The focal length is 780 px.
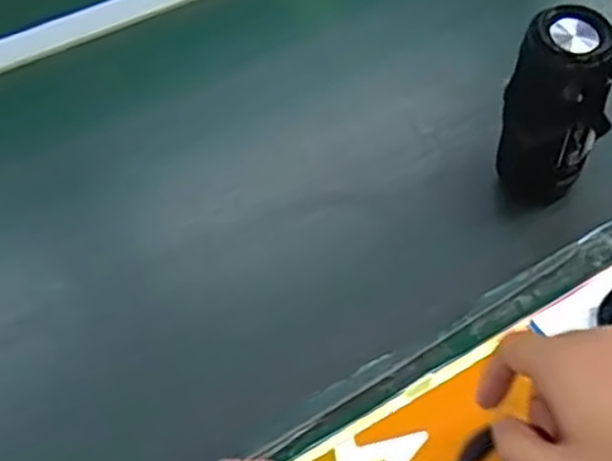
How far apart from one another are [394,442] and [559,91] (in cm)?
26.2

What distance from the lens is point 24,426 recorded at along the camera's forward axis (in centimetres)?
62.2

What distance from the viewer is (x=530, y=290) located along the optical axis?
54.8 centimetres

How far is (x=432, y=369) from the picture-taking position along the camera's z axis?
0.51 meters

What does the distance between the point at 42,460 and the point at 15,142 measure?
586 mm

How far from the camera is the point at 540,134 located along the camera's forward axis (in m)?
0.56

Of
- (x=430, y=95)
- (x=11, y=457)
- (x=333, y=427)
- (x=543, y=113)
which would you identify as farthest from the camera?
(x=430, y=95)

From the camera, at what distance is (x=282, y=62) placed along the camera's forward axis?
4.443 feet

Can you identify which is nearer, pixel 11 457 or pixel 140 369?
pixel 11 457

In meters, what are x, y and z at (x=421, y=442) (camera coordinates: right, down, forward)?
(0.071, 0.130, 0.480)

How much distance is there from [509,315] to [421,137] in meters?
0.21

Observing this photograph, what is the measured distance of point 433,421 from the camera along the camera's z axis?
1.606ft

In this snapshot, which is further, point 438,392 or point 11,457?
point 11,457

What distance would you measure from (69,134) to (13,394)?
1.867ft

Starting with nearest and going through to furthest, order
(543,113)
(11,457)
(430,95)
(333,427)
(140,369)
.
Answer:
(333,427) → (543,113) → (11,457) → (140,369) → (430,95)

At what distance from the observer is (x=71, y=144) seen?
1.13m

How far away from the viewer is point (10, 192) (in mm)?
1155

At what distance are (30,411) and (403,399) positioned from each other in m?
0.31

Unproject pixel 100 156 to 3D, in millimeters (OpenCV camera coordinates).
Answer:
(-301, -108, 1158)

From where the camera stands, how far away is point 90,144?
3.711 feet

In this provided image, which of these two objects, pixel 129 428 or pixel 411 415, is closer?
pixel 411 415

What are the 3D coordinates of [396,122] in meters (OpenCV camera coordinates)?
(0.082, -0.098, 0.705)

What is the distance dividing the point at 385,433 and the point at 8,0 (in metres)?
0.92
